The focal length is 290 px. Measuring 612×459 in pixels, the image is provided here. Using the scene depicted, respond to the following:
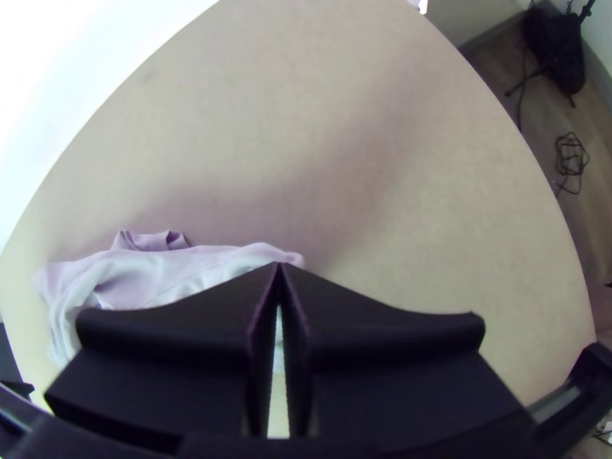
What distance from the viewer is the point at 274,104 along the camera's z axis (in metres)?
0.265

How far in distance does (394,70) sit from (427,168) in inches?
3.86

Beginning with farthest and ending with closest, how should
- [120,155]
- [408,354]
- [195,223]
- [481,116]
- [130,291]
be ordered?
1. [120,155]
2. [195,223]
3. [130,291]
4. [481,116]
5. [408,354]

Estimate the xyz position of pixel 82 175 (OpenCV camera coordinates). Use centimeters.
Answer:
(-34.2, -7.4, 34.8)

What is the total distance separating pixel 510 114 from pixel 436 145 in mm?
1079

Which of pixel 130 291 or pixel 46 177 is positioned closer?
pixel 130 291

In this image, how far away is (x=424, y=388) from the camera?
3.7cm

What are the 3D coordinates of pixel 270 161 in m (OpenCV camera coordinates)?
(-0.033, -0.063, 0.265)

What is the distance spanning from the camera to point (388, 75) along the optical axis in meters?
0.235

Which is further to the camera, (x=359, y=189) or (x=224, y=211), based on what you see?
(x=224, y=211)

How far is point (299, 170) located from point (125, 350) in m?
0.233

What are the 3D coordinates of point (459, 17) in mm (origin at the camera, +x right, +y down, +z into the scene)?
(536, -672, 675)

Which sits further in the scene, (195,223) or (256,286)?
(195,223)

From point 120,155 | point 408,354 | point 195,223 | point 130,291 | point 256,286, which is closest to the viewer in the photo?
point 408,354

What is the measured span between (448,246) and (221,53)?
1.029 feet

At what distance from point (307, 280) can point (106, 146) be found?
398 mm

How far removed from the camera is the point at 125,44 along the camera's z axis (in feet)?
0.961

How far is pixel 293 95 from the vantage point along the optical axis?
0.260 metres

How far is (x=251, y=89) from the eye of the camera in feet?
0.893

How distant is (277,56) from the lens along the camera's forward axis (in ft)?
0.869

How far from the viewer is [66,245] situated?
35.8cm

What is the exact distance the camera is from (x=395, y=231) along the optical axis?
23.5cm
